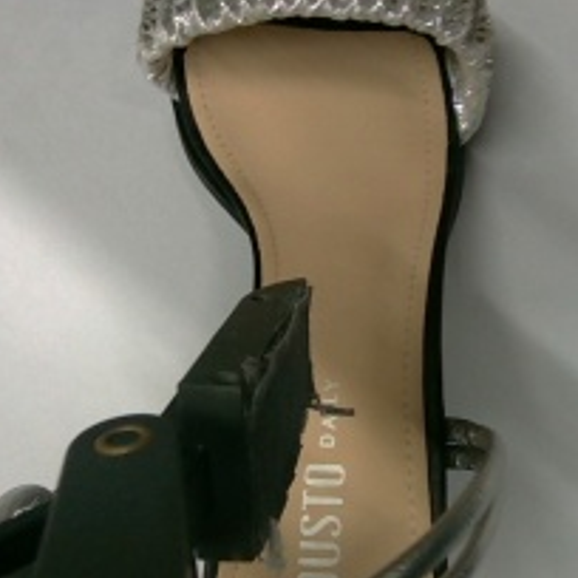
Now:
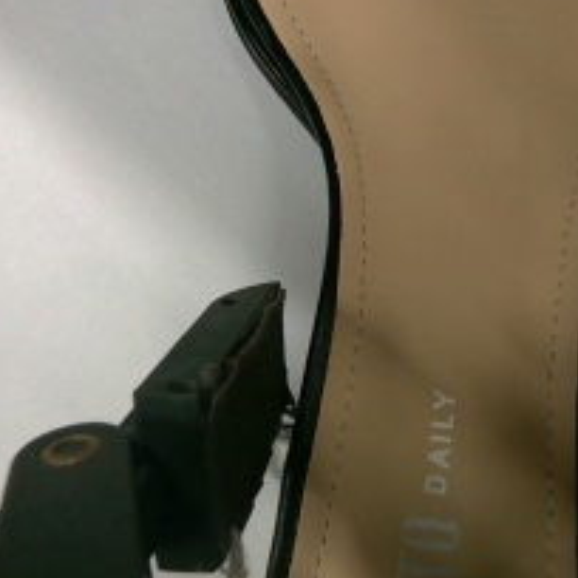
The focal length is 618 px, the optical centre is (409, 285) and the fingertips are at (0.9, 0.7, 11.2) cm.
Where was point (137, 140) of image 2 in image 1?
[118, 244]
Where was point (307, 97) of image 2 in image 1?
[235, 197]
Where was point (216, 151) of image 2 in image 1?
[176, 247]
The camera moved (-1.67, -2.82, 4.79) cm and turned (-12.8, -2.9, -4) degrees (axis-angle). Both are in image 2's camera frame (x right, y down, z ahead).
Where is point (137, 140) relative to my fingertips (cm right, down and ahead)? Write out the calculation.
In image 1: (118, 244)
Lens distortion: small
With the camera's turn undone = (118, 244) rotated by (12.8, 2.9, 4) degrees = (152, 83)
Disparity in y = 83 - 140 = -57 px
Pixels from centre = 83 - 285 = -202 px
Depth = (focal length · move down - pixels from centre · move ahead) / disparity = (618 · (-2.82) - (-202) · 4.79) / (-57) = (-1742.76 - (-967.58)) / (-57) = -775.18 / (-57) = 13.6 cm
Right of the camera = (x - centre x) · depth / focal length = (137 - 409) · 13.6 / 618 = -6.0 cm
Down from the camera = (y - centre y) · depth / focal length = (140 - 285) · 13.6 / 618 = -3.2 cm
From the fingertips = (right, down, depth) - fingertips = (-6.0, -3.2, 13.6) - (0.9, 0.7, 11.2) = (-6.9, -3.9, 2.4) cm
Between the fingers? no
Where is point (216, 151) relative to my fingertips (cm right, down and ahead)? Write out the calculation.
In image 1: (176, 247)
Lens distortion: small
With the camera's turn undone = (176, 247) rotated by (12.8, 2.9, 4) degrees = (210, 90)
Disparity in y = 90 - 151 = -61 px
Pixels from centre = 90 - 285 = -195 px
Depth = (focal length · move down - pixels from centre · move ahead) / disparity = (618 · (-2.82) - (-195) · 4.79) / (-61) = (-1742.76 - (-934.05)) / (-61) = -808.71 / (-61) = 13.3 cm
Right of the camera = (x - centre x) · depth / focal length = (216 - 409) · 13.3 / 618 = -4.2 cm
Down from the camera = (y - centre y) · depth / focal length = (151 - 285) · 13.3 / 618 = -2.9 cm
From the fingertips = (right, down, depth) - fingertips = (-4.2, -2.9, 13.3) - (0.9, 0.7, 11.2) = (-5.1, -3.6, 2.1) cm
Between the fingers? no
